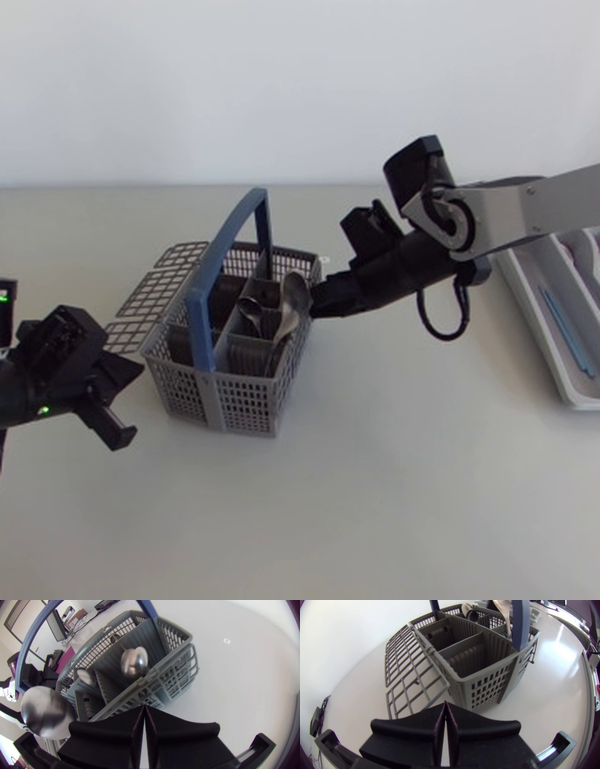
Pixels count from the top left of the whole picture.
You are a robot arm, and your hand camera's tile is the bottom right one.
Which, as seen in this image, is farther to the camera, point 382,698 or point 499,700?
point 382,698

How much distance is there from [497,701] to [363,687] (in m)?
0.405

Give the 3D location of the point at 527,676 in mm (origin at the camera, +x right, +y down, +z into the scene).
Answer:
(185, -1, 186)

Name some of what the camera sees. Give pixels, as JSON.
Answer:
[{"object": "basket", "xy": [487, 666]}]

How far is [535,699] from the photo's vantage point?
15.1 cm

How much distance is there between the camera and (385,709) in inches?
8.53

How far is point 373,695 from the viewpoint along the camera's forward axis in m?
0.255

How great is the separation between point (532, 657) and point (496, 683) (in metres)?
0.208

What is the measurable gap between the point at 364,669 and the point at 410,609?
426 mm

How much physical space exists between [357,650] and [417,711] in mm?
532

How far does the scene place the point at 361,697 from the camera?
26.2 centimetres

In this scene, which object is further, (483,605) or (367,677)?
(483,605)

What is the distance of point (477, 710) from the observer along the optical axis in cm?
14.6

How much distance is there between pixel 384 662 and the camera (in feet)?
1.162

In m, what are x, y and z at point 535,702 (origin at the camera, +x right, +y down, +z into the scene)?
(0.174, 0.050, 0.146)

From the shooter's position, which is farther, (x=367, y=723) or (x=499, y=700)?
(x=367, y=723)

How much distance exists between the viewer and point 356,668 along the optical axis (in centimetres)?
41.8

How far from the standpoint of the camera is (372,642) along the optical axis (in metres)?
0.470
